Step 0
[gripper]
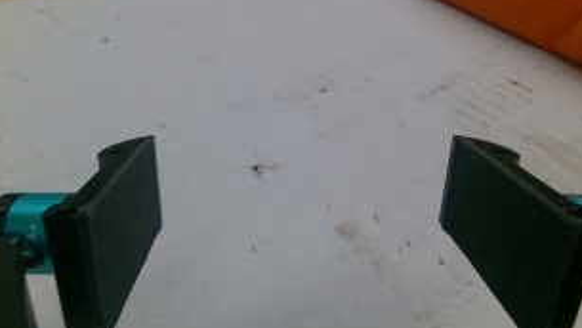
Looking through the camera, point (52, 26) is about 27.8 cm away.
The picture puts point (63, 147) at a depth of 19.7 cm.
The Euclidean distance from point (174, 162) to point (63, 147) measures 5.6 cm.
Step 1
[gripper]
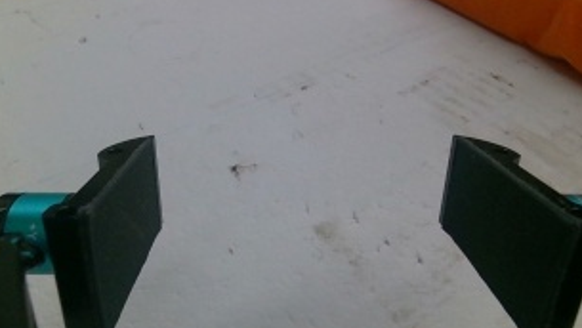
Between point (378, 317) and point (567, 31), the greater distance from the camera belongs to point (567, 31).
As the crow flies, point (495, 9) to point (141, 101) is 25.2 cm.
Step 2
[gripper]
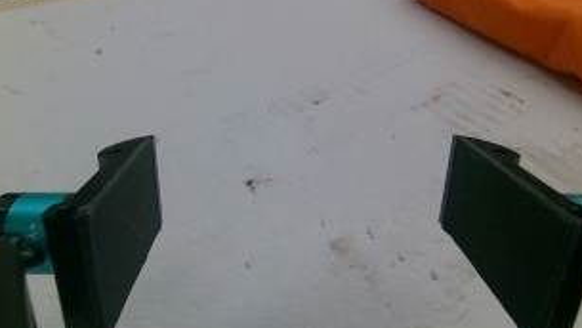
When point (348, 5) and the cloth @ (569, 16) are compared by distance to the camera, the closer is the cloth @ (569, 16).
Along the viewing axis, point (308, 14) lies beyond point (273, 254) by 15.9 cm.
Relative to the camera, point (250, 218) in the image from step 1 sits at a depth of 17.7 cm.
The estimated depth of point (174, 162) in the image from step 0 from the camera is 19.6 cm.
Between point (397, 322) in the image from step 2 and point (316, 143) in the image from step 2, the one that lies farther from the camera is point (316, 143) in the image from step 2.
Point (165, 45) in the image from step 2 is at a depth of 28.2 cm.
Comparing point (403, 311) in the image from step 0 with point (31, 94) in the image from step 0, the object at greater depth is point (31, 94) in the image from step 0.
